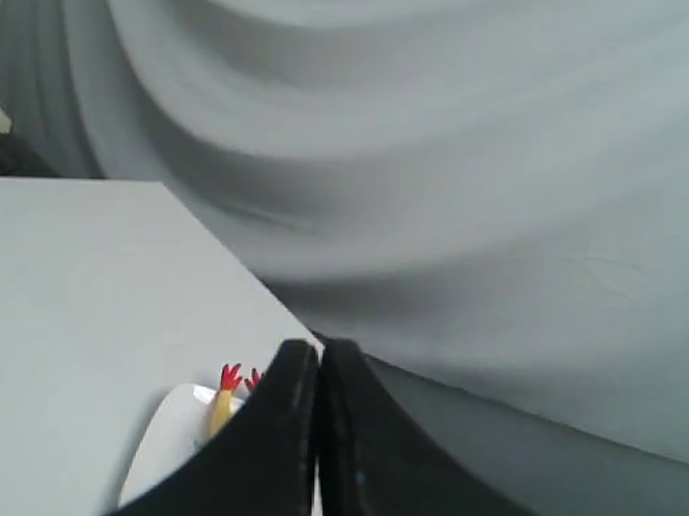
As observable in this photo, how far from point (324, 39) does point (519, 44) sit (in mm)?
319

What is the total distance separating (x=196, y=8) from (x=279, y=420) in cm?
128.1

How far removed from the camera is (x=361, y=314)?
3.705 feet

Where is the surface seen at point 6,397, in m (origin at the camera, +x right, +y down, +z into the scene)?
(-0.324, 0.133, 0.643)

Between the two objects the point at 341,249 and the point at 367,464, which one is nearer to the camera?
the point at 367,464

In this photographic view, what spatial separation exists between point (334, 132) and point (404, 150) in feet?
0.44

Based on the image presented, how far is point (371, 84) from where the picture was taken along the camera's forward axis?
3.383 feet

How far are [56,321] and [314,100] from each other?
21.92 inches

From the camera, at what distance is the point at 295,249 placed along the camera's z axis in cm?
119.1

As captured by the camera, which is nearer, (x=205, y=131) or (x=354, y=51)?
(x=354, y=51)

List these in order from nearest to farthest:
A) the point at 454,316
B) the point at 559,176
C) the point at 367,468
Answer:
the point at 367,468 → the point at 559,176 → the point at 454,316

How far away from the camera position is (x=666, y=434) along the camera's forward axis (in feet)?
2.82

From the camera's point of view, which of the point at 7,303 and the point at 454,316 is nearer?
the point at 7,303

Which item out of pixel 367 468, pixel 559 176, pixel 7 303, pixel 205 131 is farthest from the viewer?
pixel 205 131

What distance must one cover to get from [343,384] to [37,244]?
874 mm

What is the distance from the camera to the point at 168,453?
65.1cm

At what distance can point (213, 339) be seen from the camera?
842 millimetres

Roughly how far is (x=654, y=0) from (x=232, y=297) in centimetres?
63.3

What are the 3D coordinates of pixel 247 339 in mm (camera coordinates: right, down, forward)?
(-125, 105, 869)

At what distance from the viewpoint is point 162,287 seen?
35.22 inches

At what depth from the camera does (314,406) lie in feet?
0.33

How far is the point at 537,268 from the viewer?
92.4cm

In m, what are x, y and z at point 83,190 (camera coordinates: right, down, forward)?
(-0.409, -0.106, 1.040)
